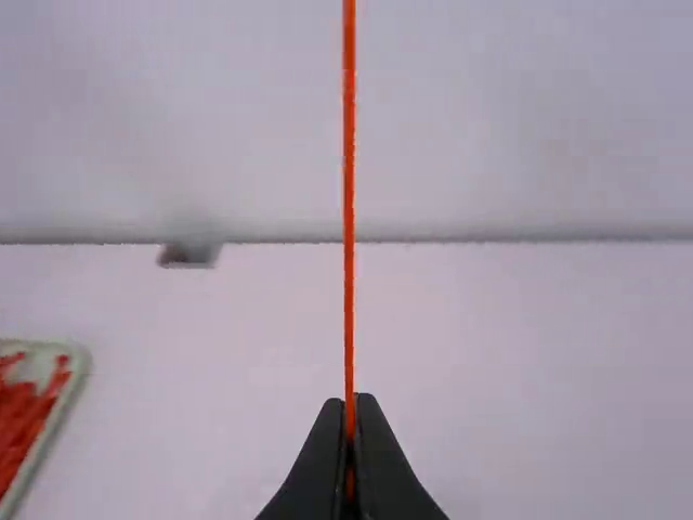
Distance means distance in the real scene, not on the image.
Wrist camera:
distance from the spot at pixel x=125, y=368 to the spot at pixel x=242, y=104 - 24 cm
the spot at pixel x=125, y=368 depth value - 36 cm
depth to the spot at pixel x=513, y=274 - 36 cm
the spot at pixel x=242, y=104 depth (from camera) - 32 cm
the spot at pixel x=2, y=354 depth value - 38 cm
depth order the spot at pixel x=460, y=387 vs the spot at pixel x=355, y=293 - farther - The spot at pixel x=355, y=293
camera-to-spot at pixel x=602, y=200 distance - 35 cm
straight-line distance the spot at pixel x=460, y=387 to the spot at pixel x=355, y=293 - 12 cm
